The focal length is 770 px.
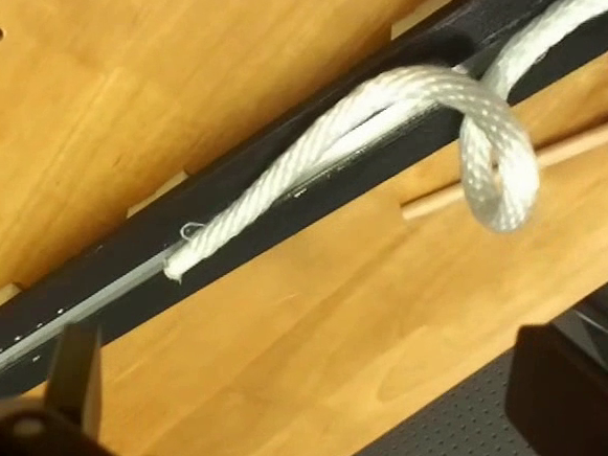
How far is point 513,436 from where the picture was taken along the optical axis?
1323 millimetres

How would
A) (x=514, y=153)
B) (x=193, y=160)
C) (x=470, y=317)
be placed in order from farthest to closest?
(x=470, y=317)
(x=193, y=160)
(x=514, y=153)

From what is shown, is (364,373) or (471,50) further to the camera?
(364,373)

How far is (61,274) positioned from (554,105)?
0.33 metres

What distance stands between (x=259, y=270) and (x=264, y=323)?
0.06 m

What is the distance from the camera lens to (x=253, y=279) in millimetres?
576

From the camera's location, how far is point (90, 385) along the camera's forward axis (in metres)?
0.13

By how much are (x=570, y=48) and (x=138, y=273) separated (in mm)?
277

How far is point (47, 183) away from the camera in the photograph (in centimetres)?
51.3

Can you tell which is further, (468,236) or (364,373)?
(364,373)

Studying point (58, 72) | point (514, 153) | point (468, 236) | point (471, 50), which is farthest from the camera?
point (468, 236)

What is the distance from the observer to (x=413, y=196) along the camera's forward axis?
21.38 inches

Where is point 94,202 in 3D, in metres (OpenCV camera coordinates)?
(-0.147, -0.018, 0.525)

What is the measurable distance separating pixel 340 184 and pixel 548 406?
317 mm

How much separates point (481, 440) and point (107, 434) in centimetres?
86.5

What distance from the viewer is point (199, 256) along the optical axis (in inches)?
18.69

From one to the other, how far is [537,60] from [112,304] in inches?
11.54

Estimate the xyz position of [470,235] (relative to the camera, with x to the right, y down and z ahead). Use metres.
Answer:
(0.113, 0.006, 0.567)

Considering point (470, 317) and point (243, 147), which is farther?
point (470, 317)

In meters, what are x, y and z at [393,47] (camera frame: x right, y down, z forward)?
(0.045, -0.095, 0.425)

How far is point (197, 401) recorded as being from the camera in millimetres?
651

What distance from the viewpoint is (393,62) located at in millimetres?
425

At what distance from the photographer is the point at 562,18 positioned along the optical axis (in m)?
0.41
